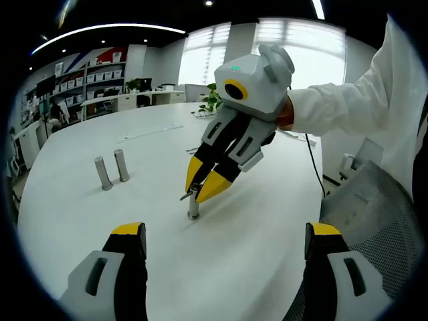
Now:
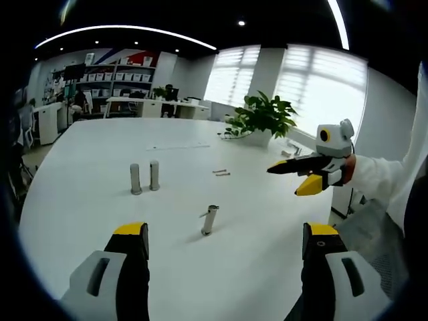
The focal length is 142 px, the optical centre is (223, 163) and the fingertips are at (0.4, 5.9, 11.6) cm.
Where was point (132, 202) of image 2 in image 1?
[104, 198]
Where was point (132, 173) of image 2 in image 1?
[98, 168]
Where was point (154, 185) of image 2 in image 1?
[124, 176]
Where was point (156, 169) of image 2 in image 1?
[122, 158]
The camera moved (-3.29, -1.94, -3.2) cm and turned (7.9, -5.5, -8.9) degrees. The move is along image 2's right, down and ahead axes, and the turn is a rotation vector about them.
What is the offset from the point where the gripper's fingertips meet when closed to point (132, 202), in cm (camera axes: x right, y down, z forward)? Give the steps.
Same point in image 1: (104, 198)
Lens distortion: too large to triangulate
Depth by eye ~ 23.3 cm
Right of the camera ~ -18.3 cm
Down from the camera ~ 7.9 cm
From the fingertips = (right, down, depth) - fingertips = (-18.3, 7.9, 23.3) - (0.4, 5.9, 11.6) = (-18.7, 2.0, 11.7) cm
Between the fingers? no
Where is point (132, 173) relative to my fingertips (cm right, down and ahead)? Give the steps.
Same point in image 1: (98, 168)
Lens distortion: too large to triangulate
Depth by eye ~ 23.8 cm
Right of the camera ~ -17.9 cm
Down from the camera ~ 2.0 cm
From the fingertips = (right, down, depth) - fingertips = (-17.9, 2.0, 23.8) - (0.4, 5.9, 11.6) = (-18.3, -3.9, 12.2) cm
Between the fingers? no
